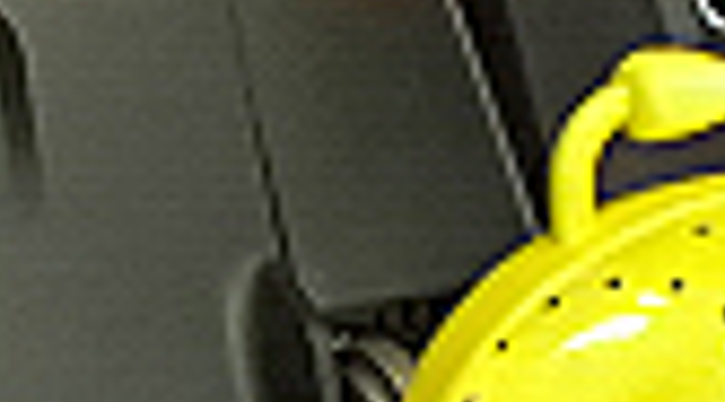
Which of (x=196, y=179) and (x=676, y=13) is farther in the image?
(x=676, y=13)

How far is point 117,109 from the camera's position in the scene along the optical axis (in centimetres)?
42.7

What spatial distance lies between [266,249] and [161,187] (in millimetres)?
67

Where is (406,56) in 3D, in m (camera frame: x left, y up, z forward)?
(-0.028, 0.099, 0.552)

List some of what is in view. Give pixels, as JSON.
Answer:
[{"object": "yellow perforated bowl", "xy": [694, 388]}]

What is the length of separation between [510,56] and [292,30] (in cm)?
14.5

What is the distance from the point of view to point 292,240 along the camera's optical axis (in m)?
0.48

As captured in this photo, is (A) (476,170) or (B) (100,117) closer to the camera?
(B) (100,117)

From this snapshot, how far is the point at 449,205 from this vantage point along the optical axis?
527 millimetres

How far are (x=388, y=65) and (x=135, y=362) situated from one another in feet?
0.87

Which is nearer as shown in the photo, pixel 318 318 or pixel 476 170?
pixel 318 318

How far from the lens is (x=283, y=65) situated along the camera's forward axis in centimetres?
51.8

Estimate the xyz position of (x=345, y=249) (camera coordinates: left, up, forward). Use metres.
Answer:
(0.012, -0.030, 0.491)

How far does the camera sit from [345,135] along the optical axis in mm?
517

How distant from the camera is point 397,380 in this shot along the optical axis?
0.37 m

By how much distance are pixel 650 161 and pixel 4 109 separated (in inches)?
16.21

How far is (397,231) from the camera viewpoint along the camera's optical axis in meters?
0.51

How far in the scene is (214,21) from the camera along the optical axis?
46.0cm
